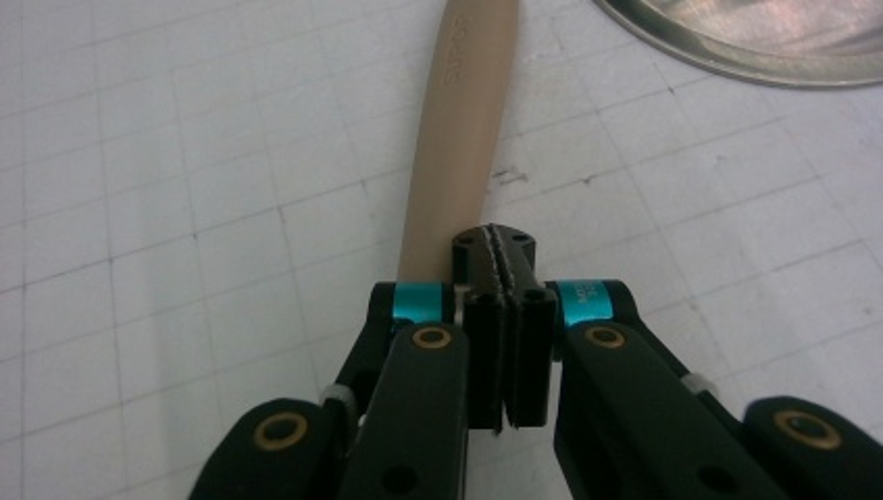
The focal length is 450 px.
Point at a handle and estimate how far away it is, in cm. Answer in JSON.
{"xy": [467, 84], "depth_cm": 10.2}
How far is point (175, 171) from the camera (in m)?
0.131
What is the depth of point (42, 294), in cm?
12.0
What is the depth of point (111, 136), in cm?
13.6
